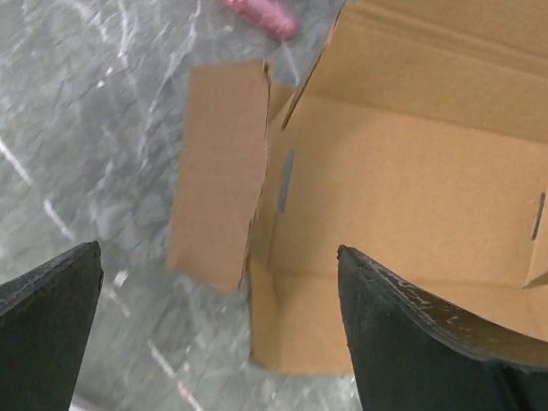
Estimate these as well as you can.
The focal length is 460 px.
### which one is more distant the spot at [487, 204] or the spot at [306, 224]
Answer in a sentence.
That would be the spot at [487, 204].

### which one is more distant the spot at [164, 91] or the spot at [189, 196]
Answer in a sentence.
That would be the spot at [164, 91].

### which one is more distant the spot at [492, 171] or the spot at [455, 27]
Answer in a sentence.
That would be the spot at [492, 171].

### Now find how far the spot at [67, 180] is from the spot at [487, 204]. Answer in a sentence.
It comes to 24.8 cm.

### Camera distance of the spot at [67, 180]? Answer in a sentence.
It's about 26.1 cm away.

